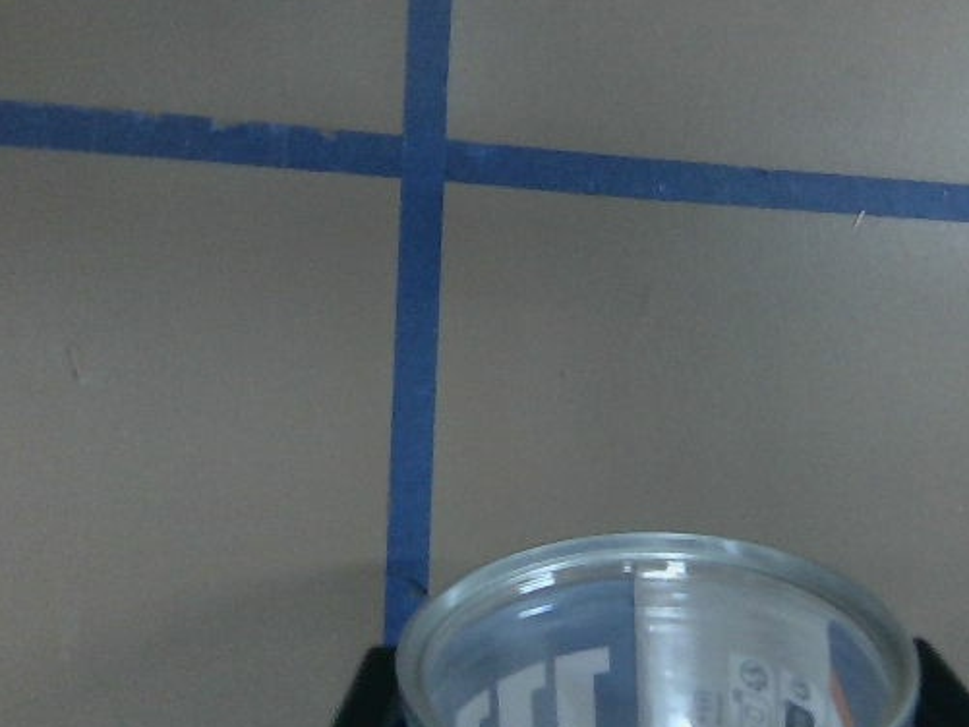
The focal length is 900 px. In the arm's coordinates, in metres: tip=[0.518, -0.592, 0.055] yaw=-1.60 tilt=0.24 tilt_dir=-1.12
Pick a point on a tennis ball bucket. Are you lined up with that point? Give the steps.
Tennis ball bucket: pixel (643, 673)
Where the gripper would land: (632, 663)
Offset right in the picture ~ 0.002 m
Offset up in the picture ~ -0.002 m
Picture right, in the arm's axes = (cos(yaw), sin(yaw)) = (cos(-1.60), sin(-1.60)) = (-0.029, -1.000)
Picture up, in the arm's axes = (-sin(yaw), cos(yaw)) = (1.000, -0.029)
Move = offset right * picture right + offset up * picture up = 0.002 * (-0.029, -1.000) + (-0.002) * (1.000, -0.029) = (-0.002, -0.002) m
Goal = tip + move = (0.518, -0.592) + (-0.002, -0.002) = (0.516, -0.594) m
Length of the move = sqrt((-0.002)**2 + (-0.002)**2) = 0.003 m
Lined up (within 0.02 m)? 0.003 < 0.02, so yes
